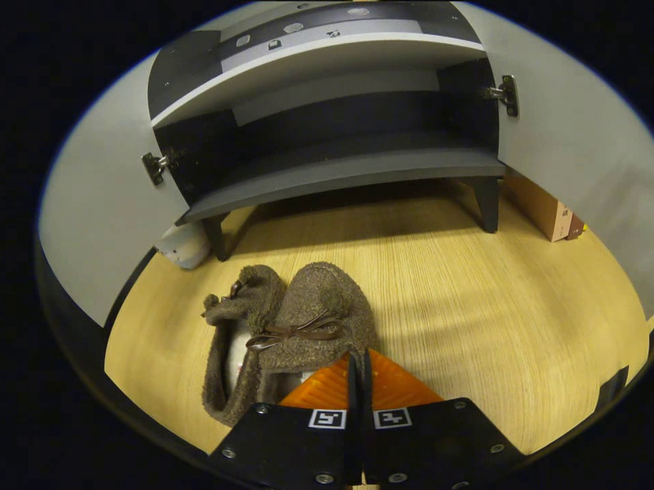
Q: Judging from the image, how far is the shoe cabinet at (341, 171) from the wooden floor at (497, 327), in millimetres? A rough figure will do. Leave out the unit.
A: 274
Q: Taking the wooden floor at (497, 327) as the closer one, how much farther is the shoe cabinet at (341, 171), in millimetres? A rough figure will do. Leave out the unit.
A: 94
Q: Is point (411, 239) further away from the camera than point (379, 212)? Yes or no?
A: No.
